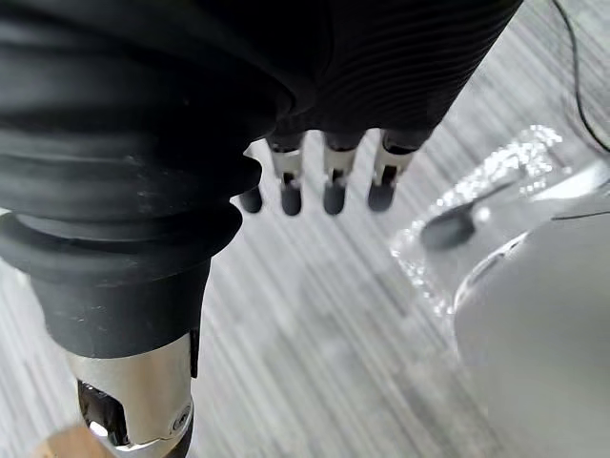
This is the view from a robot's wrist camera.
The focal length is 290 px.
Operator: I'm checking: the surface at x=261, y=253 further than 1000 mm from the camera?
Robot: no
Operator: Tell me the distance from the viewpoint to the surface at x=100, y=424. [millimetres]
Robot: 68
Operator: Measure the surface at x=261, y=253 to the surface at x=273, y=268, straight line. [millimetres]
Robot: 43
Operator: Is the surface at x=273, y=268 nearer to the camera than the surface at x=424, y=346, or the other way round?
Robot: surface at x=424, y=346
